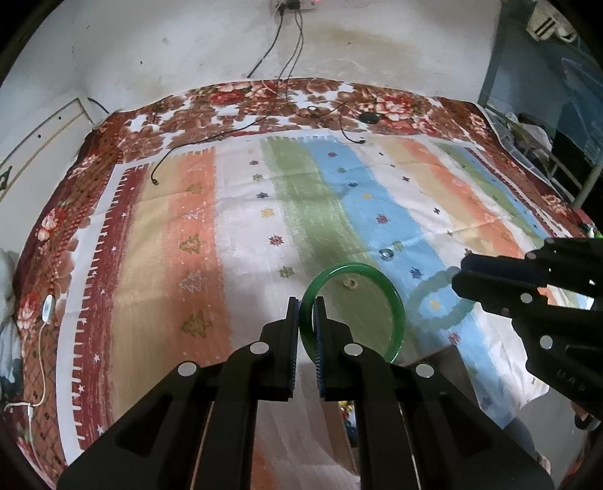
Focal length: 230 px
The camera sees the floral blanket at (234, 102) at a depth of sixty-nine centimetres.
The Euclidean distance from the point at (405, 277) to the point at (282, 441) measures twenty-eight centimetres.
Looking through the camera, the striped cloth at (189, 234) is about thirty-four centimetres away.
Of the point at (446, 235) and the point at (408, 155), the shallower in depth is the point at (446, 235).
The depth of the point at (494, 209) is forty-seven centimetres.
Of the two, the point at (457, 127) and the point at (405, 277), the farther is the point at (457, 127).
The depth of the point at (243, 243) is thirty-four centimetres.
